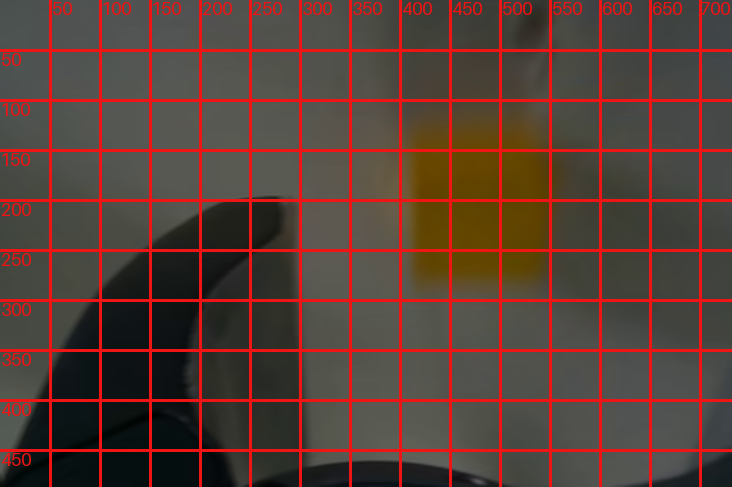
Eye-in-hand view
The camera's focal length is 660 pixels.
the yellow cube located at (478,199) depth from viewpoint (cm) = 19.6
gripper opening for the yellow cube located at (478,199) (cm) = 4.3
